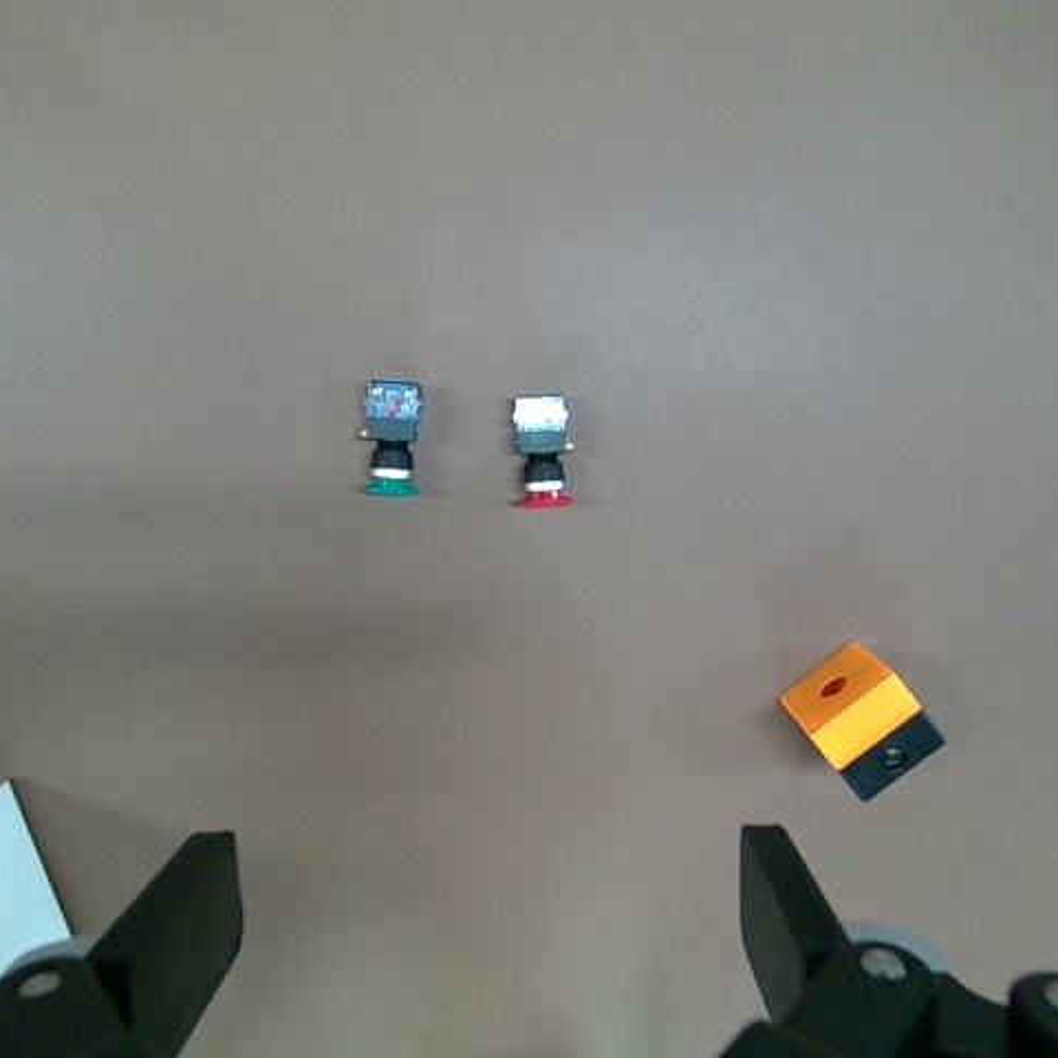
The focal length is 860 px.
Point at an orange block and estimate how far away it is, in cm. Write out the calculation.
Position in the image: (847, 704)
Opposite edges: (808, 735), (891, 672)
Size in pixels = sqrt((891 - 808)^2 + (735 - 672)^2) = 104 px
Real size: about 6.9 cm
Depth = focal length * real size / size in pixels = 860 * 6.9 / 104 = 57.1 cm
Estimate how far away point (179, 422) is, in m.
0.603
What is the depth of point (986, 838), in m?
0.669
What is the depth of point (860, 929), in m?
0.674
